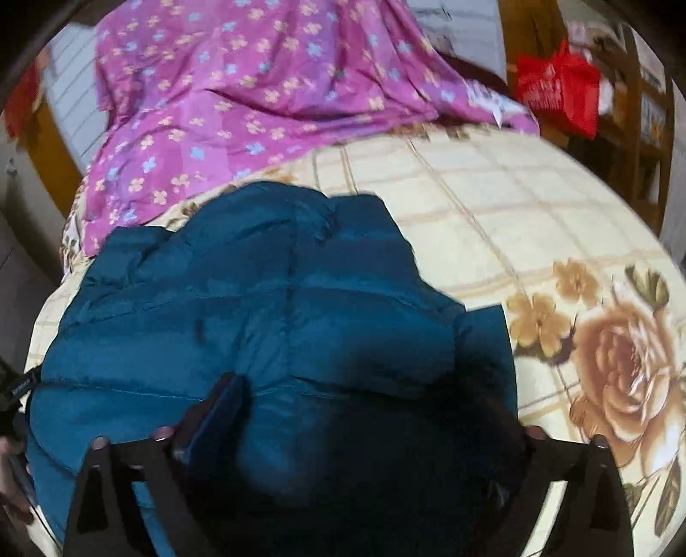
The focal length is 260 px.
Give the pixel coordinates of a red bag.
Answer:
[558, 90]

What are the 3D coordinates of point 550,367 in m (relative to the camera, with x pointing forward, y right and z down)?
(0.131, 0.134, 0.041)

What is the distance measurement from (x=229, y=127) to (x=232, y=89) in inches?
4.61

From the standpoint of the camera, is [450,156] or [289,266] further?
[450,156]

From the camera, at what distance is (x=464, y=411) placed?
0.093 meters

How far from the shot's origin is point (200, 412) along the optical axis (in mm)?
79

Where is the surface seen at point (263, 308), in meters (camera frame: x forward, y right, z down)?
(0.125, -0.040, 0.002)

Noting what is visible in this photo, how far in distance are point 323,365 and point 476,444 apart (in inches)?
2.81

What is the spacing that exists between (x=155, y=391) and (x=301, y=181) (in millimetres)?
327

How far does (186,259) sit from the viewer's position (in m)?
0.167

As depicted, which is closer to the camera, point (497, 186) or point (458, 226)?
point (458, 226)

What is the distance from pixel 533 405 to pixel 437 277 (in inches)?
4.60

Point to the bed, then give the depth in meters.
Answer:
(493, 206), 0.235 meters

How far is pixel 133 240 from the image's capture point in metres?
0.188

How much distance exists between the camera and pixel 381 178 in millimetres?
307

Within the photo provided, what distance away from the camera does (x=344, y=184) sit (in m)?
0.314

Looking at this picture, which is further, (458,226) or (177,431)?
(458,226)

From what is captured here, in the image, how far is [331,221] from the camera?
0.184 meters

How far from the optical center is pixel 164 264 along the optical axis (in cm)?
16.7
